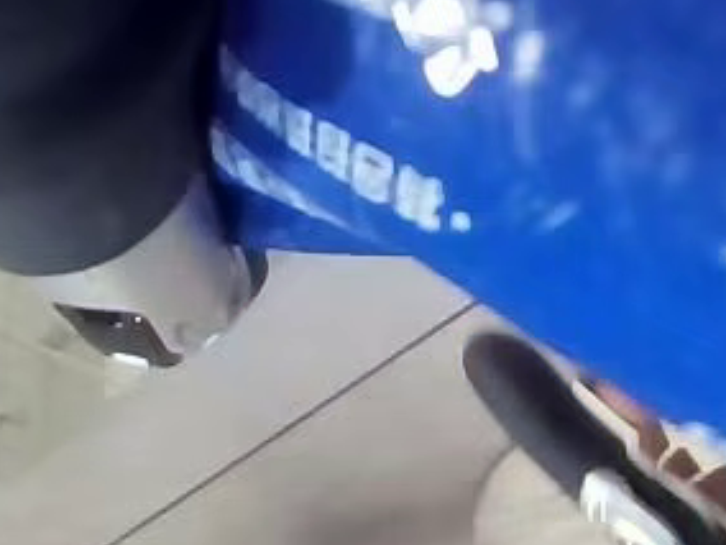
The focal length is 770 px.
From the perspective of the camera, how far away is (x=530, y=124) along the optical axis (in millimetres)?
65

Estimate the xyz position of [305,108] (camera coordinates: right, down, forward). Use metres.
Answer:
(-0.006, -0.017, 0.077)

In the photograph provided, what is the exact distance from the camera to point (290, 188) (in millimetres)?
83

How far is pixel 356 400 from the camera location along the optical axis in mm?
826

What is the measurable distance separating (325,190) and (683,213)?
0.108ft

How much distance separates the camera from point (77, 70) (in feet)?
0.214

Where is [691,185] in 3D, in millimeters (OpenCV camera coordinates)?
(22, -6, 59)

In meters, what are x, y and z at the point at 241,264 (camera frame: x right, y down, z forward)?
(-0.018, -0.001, 0.110)

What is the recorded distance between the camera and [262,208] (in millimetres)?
95

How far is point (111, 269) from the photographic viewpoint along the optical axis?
0.289 ft

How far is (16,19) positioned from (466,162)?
0.040 m

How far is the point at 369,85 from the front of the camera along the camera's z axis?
0.234 ft

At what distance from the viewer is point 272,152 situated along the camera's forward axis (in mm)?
82

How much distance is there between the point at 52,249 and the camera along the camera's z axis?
0.079m
